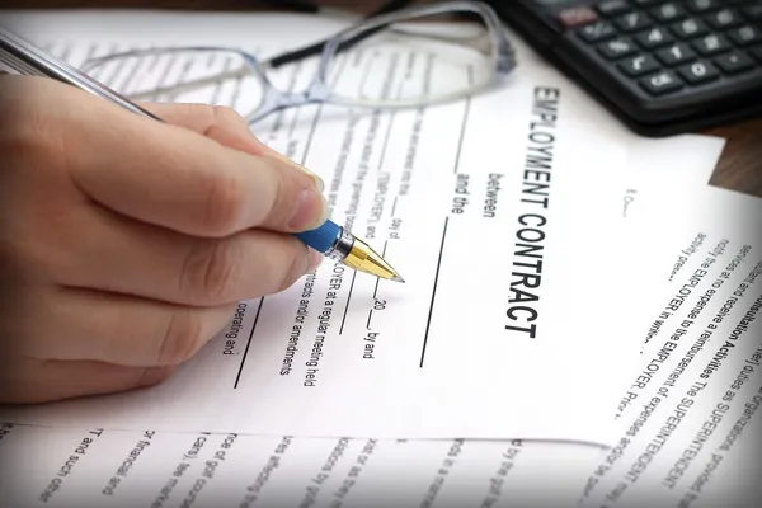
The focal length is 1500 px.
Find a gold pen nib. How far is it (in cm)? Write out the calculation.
Pixel: (370, 262)
Edge pixels: (351, 250), (404, 281)
Size in pixels = sqrt((404 - 351)^2 + (281 - 250)^2) = 61 px
Actual size: about 1.6 cm
Distance = focal length * actual size / size in pixels = 1500 * 1.6 / 61 = 39.3 cm
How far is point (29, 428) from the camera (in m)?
0.365
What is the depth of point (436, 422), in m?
0.360
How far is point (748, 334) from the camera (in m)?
0.381
